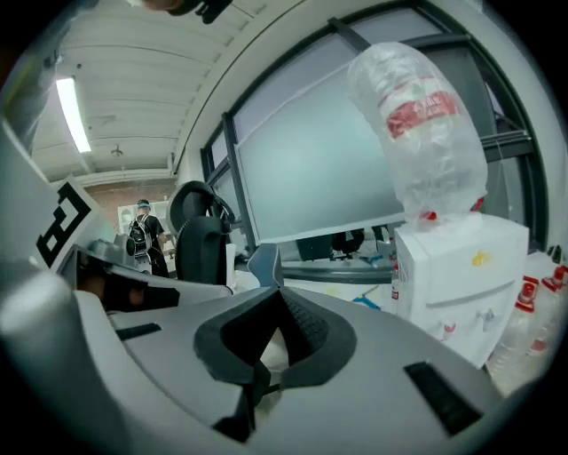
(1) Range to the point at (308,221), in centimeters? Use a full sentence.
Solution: From the viewpoint of this photo, the point at (308,221) is 111.7 cm away.
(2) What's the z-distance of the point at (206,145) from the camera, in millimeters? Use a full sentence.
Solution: The z-distance from the camera to the point at (206,145) is 2039 mm.
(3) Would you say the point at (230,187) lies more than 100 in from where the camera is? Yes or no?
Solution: No.
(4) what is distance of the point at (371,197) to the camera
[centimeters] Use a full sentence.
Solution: The point at (371,197) is at a depth of 78.3 cm.
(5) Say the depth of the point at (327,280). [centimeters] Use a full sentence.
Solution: Along the camera's viewing axis, the point at (327,280) is 100.7 cm out.
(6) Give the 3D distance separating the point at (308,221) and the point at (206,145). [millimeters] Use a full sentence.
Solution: The Euclidean distance from the point at (308,221) to the point at (206,145) measures 2299 mm.
